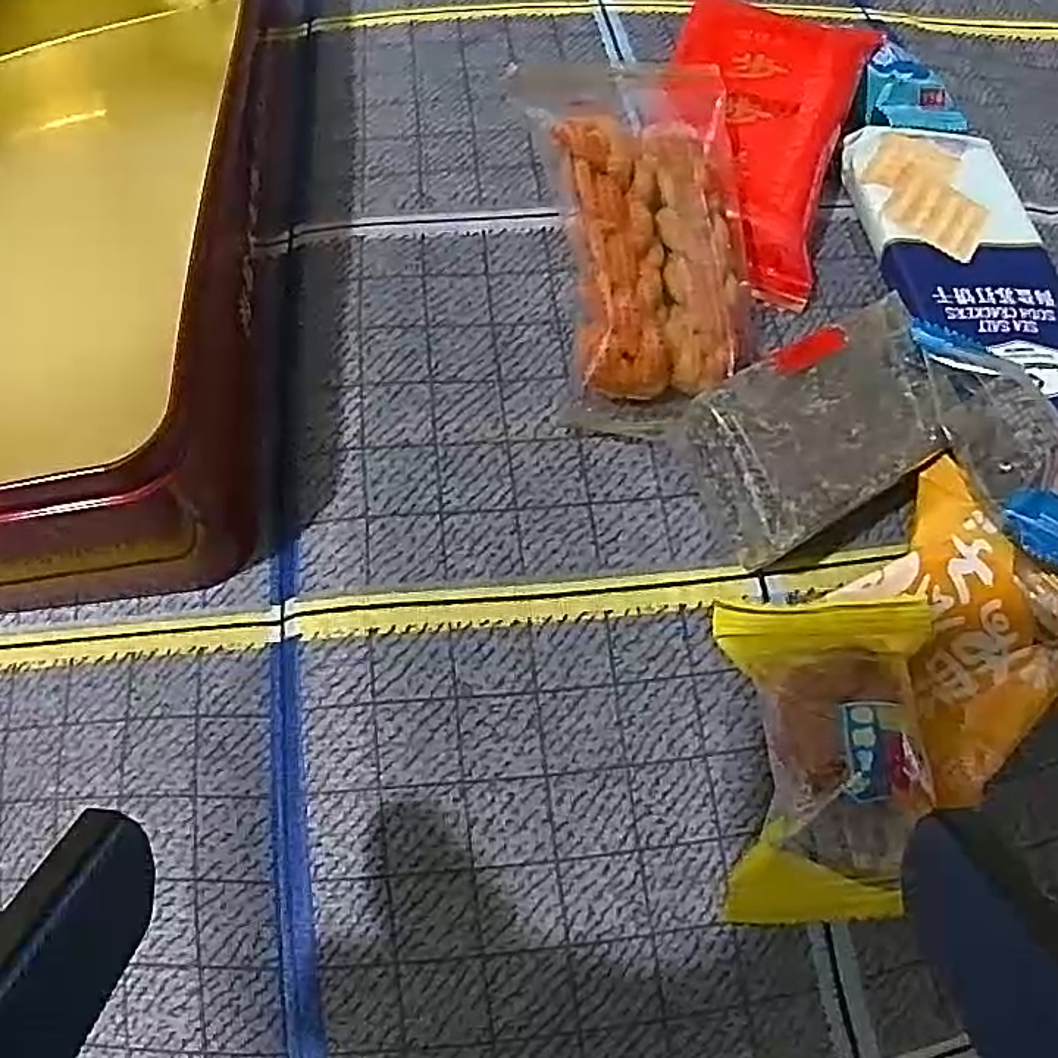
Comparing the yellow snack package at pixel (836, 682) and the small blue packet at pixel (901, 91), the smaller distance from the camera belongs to the yellow snack package.
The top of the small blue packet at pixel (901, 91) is 2 centimeters above the table.
